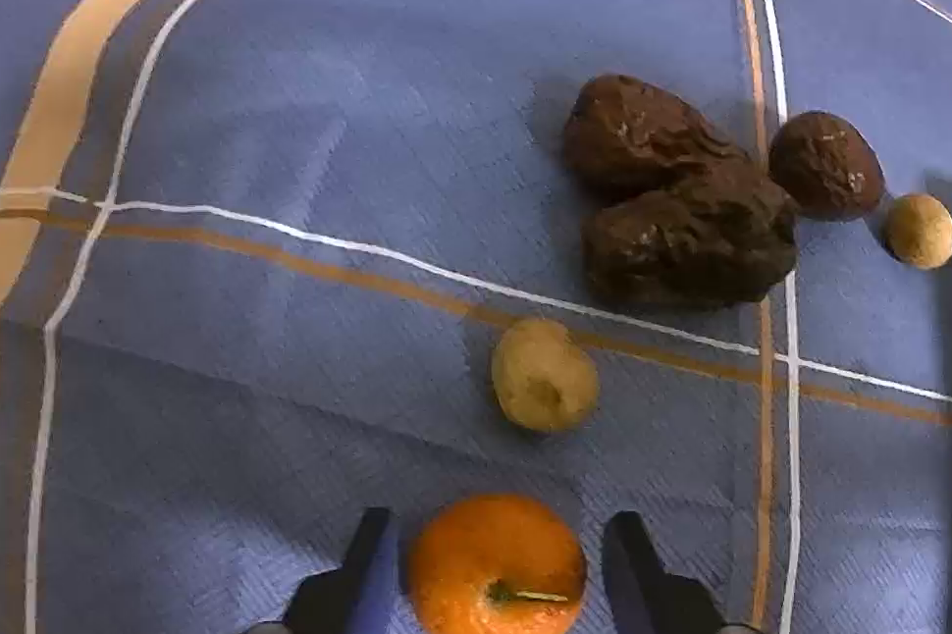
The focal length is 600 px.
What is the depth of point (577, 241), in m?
0.153
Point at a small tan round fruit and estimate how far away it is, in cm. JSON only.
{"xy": [543, 376], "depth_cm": 12.7}
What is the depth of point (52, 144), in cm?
13.7
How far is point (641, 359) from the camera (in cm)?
14.9
